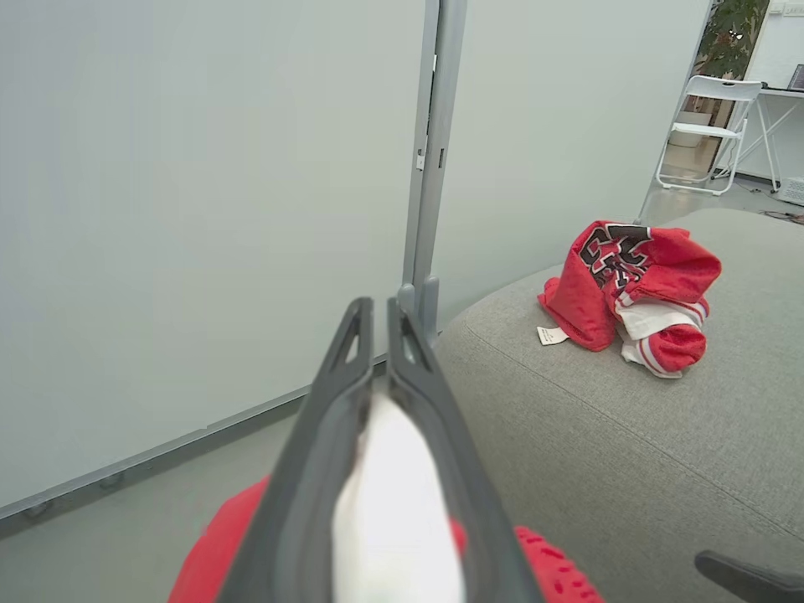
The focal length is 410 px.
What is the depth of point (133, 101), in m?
0.436
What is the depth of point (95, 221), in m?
0.461
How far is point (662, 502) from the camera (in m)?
0.351
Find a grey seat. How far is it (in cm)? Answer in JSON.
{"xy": [738, 461], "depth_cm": 33.7}
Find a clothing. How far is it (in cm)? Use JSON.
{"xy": [641, 273], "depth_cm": 43.8}
